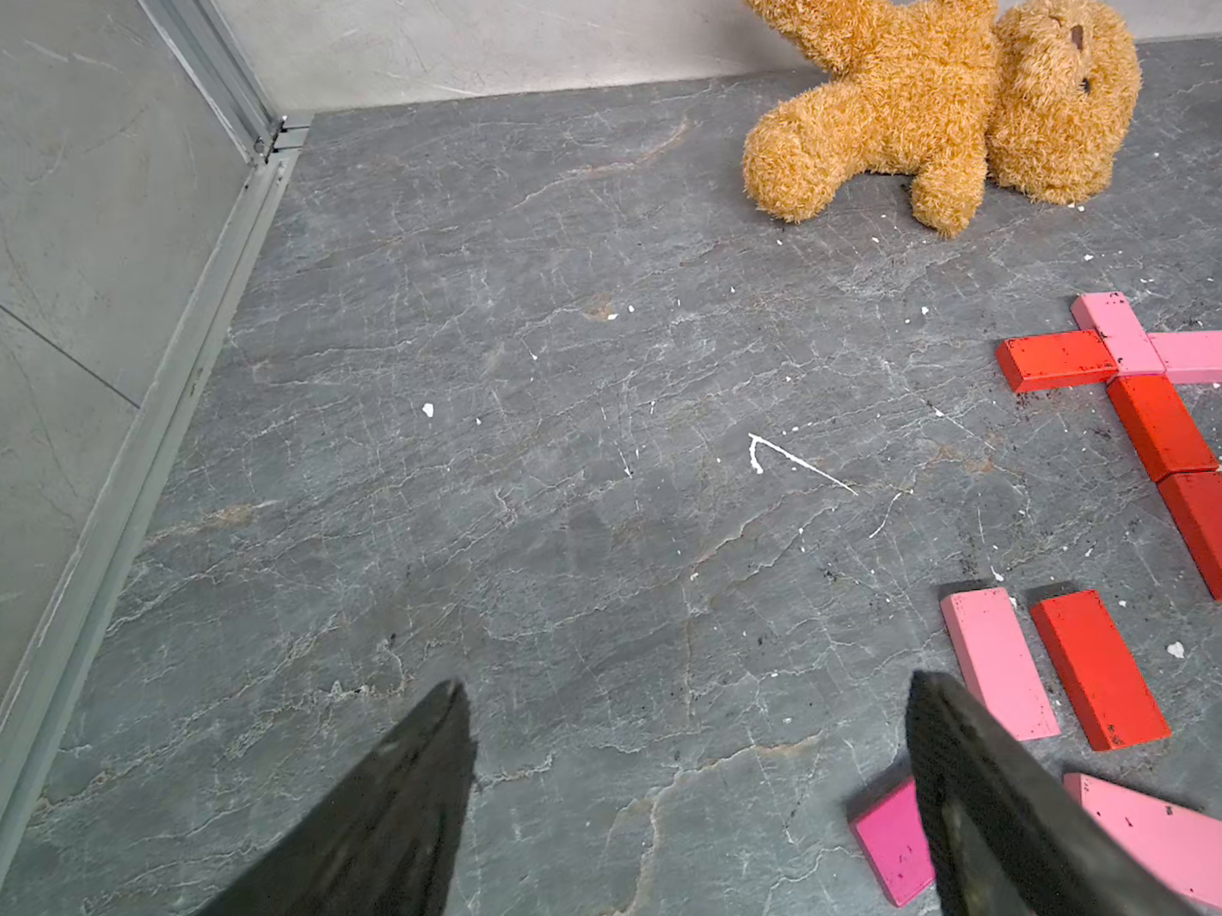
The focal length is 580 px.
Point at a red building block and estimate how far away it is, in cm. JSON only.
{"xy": [1046, 361], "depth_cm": 35.1}
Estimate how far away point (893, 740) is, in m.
0.261
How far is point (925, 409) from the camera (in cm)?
35.1
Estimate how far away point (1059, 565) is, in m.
0.301
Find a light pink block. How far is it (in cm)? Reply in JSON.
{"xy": [995, 659], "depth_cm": 26.5}
